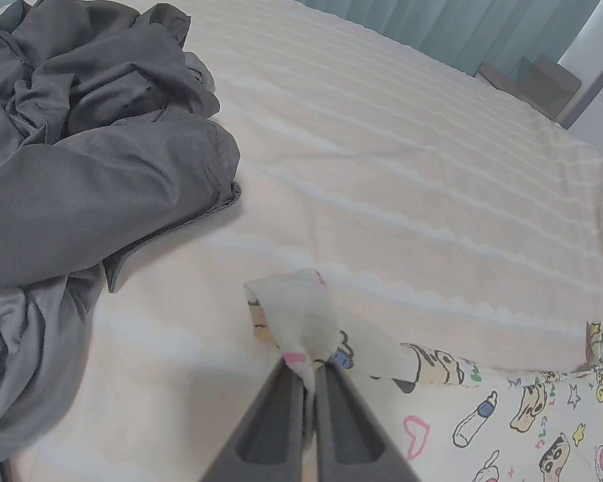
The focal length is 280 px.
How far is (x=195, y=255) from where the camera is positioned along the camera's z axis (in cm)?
17.6

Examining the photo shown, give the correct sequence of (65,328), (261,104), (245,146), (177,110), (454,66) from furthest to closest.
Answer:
1. (454,66)
2. (261,104)
3. (245,146)
4. (177,110)
5. (65,328)

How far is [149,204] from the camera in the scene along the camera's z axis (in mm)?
126

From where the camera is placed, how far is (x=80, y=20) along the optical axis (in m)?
0.14

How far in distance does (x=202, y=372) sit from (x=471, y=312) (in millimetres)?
210

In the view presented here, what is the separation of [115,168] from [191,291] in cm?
8.3

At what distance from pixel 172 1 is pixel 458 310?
769 millimetres

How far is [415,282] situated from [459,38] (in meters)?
1.39

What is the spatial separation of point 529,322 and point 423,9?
1296 mm

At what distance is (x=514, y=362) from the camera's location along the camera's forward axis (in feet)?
0.63

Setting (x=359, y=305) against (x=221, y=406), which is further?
(x=359, y=305)

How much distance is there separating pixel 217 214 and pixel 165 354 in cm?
10.1

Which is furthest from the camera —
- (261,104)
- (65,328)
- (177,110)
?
(261,104)

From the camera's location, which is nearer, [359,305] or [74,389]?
[74,389]

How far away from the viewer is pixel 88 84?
0.14 meters

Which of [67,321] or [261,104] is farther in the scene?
[261,104]

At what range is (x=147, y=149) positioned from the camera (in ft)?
0.43

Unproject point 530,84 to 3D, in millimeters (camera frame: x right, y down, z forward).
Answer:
(1160, -762, 1004)

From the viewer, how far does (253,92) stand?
1.006 feet

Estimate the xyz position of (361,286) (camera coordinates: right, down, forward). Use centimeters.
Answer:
(4.3, 3.3, 19.9)

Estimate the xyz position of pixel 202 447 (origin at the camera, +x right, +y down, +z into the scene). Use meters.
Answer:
(-0.048, 0.102, 0.116)

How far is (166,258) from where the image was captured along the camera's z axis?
0.17 m

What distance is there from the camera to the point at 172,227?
0.487 ft
